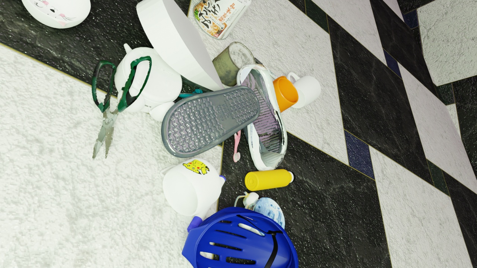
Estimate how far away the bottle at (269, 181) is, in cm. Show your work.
Edge pixels: (244, 182), (294, 177)
Physical span: about 11.8 cm
Apparent span = sqrt((294 - 244)^2 + (182 - 177)^2) = 50 px
Focal length: about 340 px
Distance = focal length * physical span / apparent span = 340 * 11.8 / 50 = 80.2 cm
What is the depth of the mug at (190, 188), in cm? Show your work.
Edge pixels: (162, 180), (225, 180)
Physical span: about 11.6 cm
Apparent span = 225 - 162 = 63 px
Distance = focal length * physical span / apparent span = 340 * 11.6 / 63 = 62.6 cm
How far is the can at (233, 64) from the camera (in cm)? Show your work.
Edge pixels: (220, 79), (250, 51)
Physical span: about 10.6 cm
Apparent span = sqrt((250 - 220)^2 + (79 - 51)^2) = 41 px
Distance = focal length * physical span / apparent span = 340 * 10.6 / 41 = 87.9 cm
